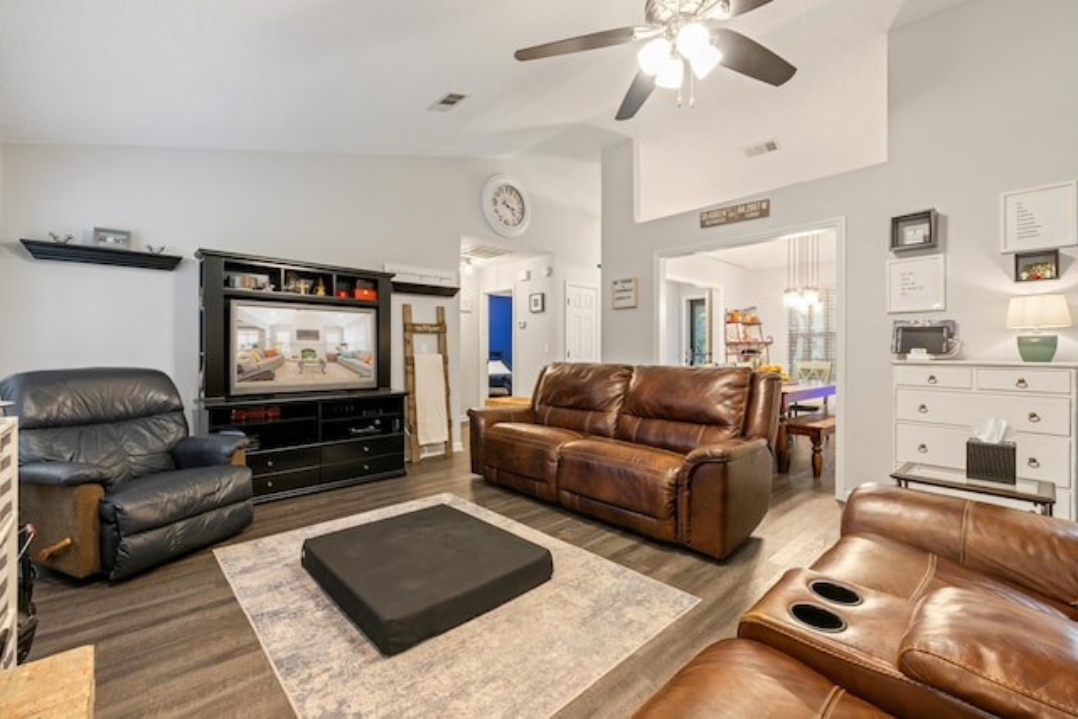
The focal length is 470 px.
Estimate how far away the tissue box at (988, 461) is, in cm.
214.3
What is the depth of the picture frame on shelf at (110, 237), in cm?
327.9
